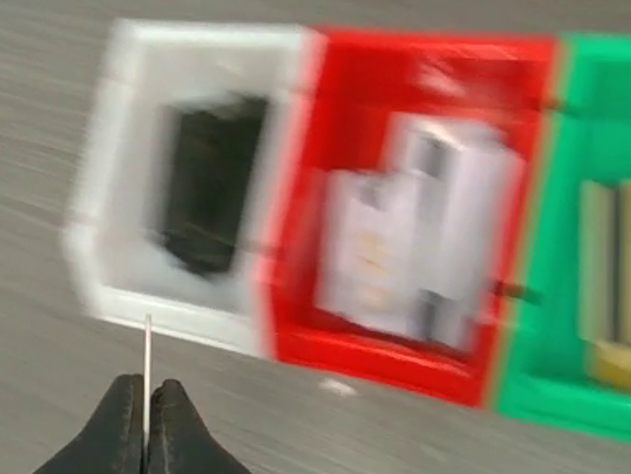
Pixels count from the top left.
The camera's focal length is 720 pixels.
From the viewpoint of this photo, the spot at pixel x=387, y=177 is 440 millimetres away.
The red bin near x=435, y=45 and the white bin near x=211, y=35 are 122 millimetres apart.
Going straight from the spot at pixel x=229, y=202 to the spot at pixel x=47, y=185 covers 151 millimetres.
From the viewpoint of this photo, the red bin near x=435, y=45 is 384 millimetres away.
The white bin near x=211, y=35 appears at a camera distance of 416 millimetres.
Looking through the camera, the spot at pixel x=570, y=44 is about 367 millimetres away.
